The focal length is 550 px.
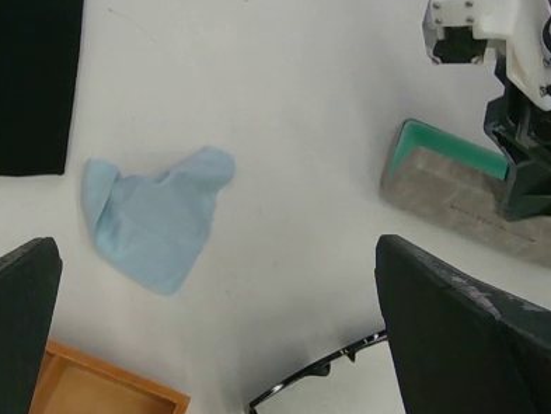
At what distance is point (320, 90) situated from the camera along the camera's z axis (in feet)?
1.633

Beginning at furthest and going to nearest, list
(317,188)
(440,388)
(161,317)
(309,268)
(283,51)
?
(283,51)
(317,188)
(309,268)
(161,317)
(440,388)

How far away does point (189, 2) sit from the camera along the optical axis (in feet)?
1.676

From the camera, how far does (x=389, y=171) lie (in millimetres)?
453

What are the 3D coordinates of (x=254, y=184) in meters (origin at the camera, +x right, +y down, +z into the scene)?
(-0.018, -0.019, 0.450)

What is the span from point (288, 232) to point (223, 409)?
0.140 m

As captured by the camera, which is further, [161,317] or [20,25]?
[20,25]

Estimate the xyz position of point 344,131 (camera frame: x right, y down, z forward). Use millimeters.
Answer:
(60, -67, 485)

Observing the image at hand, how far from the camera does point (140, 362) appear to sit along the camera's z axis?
15.04 inches

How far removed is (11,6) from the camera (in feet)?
1.487

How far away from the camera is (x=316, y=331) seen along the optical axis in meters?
0.414

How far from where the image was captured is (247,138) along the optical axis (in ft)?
1.526

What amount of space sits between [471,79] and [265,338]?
1.048ft

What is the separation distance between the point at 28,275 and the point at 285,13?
45.8 centimetres

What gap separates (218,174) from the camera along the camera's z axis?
0.438 m

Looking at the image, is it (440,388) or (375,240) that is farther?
(375,240)

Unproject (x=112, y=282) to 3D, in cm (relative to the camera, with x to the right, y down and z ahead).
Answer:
(-12.0, 5.6, 39.8)

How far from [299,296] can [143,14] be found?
29.4 centimetres

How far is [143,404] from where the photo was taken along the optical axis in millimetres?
369

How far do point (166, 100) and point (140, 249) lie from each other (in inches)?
5.37

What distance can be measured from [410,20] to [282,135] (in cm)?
19.5

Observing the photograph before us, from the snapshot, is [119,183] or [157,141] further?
[157,141]

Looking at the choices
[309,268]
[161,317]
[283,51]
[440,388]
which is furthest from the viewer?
[283,51]
